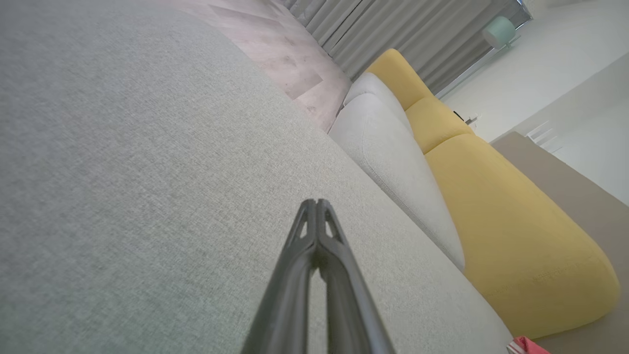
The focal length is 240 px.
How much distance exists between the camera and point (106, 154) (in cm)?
12.6

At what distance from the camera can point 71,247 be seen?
0.318 ft

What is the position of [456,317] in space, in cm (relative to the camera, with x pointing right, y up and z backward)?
(20.2, -18.5, -33.3)

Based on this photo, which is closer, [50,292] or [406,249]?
[50,292]

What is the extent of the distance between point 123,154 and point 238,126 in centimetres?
10.9

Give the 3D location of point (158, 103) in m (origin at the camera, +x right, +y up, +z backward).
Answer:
(-0.115, 0.063, -0.174)

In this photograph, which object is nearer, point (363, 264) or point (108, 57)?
point (108, 57)

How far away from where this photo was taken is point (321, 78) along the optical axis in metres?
2.118

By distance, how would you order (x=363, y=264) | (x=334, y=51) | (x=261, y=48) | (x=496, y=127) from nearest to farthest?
1. (x=363, y=264)
2. (x=261, y=48)
3. (x=496, y=127)
4. (x=334, y=51)

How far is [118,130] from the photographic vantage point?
13.9 cm

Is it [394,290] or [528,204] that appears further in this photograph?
[528,204]

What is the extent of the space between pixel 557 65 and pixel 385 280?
2.428m

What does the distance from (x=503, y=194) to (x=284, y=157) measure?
100.9cm

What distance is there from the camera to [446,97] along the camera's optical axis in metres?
2.775

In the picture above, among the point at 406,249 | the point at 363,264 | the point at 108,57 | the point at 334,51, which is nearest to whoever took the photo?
the point at 108,57

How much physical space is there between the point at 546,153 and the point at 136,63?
1.773m

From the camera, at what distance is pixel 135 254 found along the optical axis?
112mm

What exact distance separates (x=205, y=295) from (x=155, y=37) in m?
0.236

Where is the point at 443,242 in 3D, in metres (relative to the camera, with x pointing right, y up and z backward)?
(0.378, -0.161, -0.700)

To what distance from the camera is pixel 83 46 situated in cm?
15.3

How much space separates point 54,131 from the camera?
0.373ft

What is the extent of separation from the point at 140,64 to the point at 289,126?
0.164m

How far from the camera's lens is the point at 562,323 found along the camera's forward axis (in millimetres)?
688
